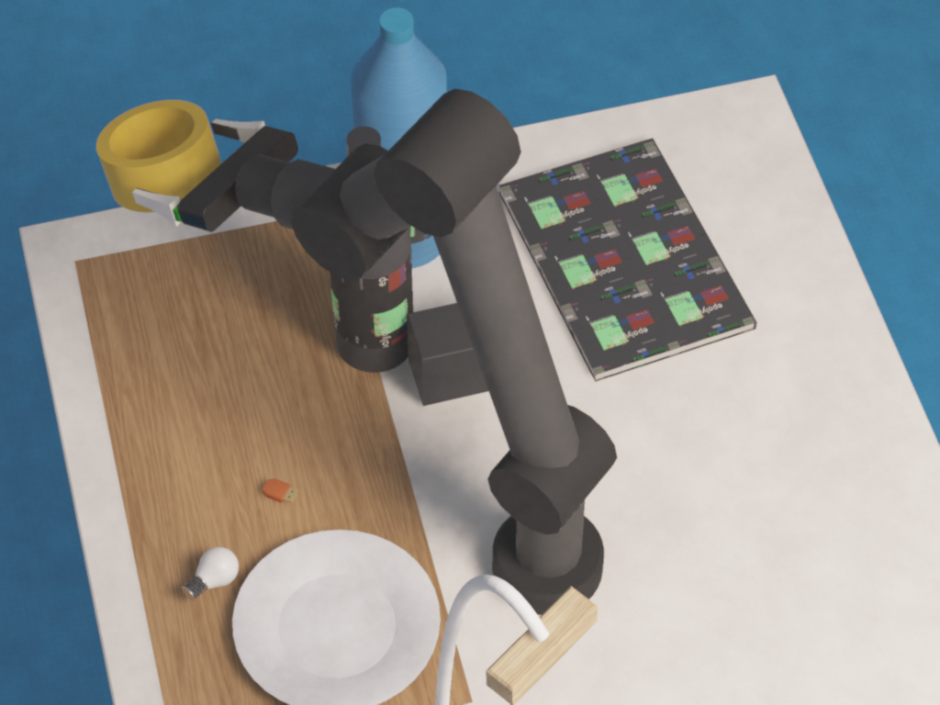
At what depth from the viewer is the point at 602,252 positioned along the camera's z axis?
2393mm

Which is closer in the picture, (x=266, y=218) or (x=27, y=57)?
(x=266, y=218)

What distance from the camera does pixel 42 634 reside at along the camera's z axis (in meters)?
3.209

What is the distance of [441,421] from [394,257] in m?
0.188

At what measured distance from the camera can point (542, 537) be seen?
2.103 m

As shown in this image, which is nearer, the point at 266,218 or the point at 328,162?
the point at 266,218

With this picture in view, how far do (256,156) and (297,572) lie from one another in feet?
1.292

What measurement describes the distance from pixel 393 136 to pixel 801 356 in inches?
17.75

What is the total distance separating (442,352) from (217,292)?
10.50 inches

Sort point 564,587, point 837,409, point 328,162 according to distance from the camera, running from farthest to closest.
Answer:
point 328,162 → point 837,409 → point 564,587

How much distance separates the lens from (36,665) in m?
3.184

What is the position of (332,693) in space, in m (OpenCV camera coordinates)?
(-0.119, 0.297, 2.119)

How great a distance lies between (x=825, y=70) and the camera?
377.3cm

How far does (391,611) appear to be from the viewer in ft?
7.129

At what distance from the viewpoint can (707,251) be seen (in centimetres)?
239.4

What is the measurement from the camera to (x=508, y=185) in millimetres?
2441

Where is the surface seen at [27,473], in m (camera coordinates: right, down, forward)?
(-0.610, 0.166, 3.353)
